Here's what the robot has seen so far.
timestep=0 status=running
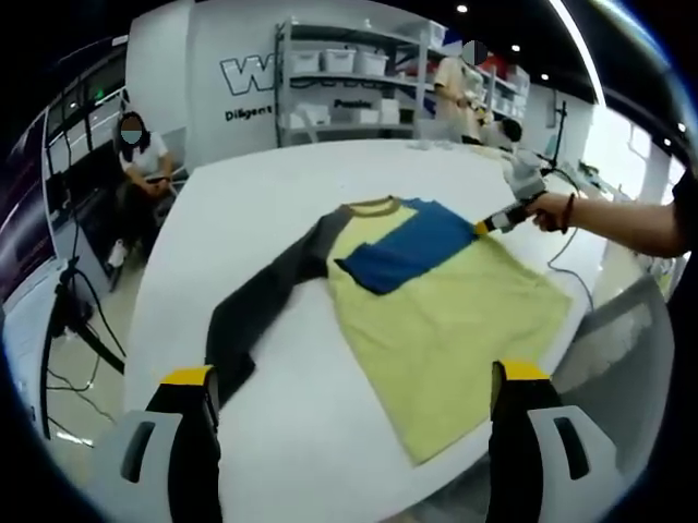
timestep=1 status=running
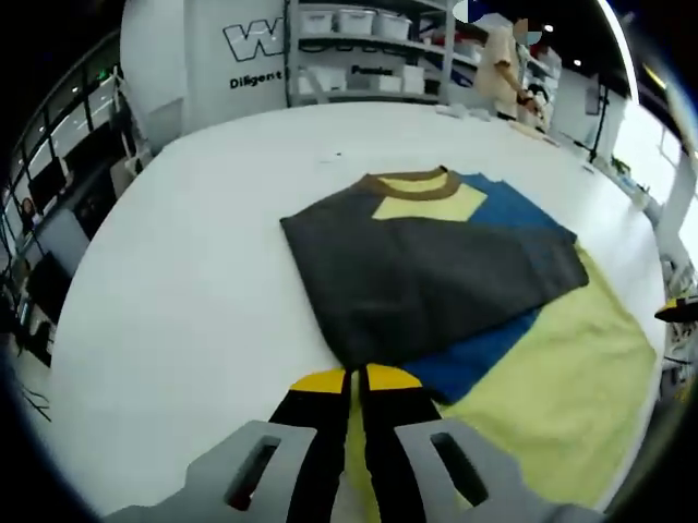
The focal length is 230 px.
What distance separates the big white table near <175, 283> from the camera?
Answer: 15.9cm.
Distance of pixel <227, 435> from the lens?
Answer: 8.8cm.
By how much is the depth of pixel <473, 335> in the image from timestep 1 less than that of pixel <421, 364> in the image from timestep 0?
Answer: 9.5cm.
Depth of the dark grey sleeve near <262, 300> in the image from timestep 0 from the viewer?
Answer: 26.7cm.
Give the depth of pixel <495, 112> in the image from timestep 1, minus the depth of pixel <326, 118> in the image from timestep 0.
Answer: -105.2cm.
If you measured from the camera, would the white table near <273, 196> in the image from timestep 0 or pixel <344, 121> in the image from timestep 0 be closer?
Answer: The white table near <273, 196> in the image from timestep 0.
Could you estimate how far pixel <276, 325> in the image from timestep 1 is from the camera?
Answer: 14.1cm.
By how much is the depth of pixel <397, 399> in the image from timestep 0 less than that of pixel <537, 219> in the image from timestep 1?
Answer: 3.2cm.
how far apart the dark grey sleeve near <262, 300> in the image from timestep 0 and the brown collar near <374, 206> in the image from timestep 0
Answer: 30.6cm.
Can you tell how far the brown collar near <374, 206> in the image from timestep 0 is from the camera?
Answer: 47.5cm.
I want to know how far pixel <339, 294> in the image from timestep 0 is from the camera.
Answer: 29.2cm.
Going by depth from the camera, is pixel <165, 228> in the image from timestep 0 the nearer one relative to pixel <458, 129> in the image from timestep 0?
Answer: Yes.
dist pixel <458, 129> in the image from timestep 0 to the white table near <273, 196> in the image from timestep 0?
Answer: 155.9cm.
